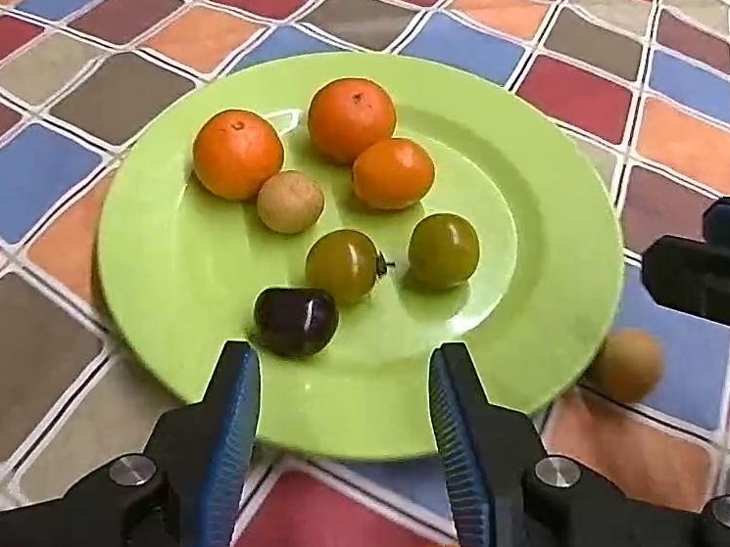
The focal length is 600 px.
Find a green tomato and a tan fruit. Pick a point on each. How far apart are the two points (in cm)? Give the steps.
Green tomato: at (446, 250), depth ~ 21.7 cm
Tan fruit: at (288, 202), depth ~ 23.3 cm
Difference in the image plane ~ 6.1 cm
Depth difference = 23.3 - 21.7 = 1.6 cm
Distance = sqrt(difference in the image plane**2 + depth difference**2) = sqrt(6.1**2 + 1.6**2) = 6.3 cm
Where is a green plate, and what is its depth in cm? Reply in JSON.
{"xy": [184, 259], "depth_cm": 22.7}
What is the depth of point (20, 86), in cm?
32.8
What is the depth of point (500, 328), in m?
0.212
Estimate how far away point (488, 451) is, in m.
0.083
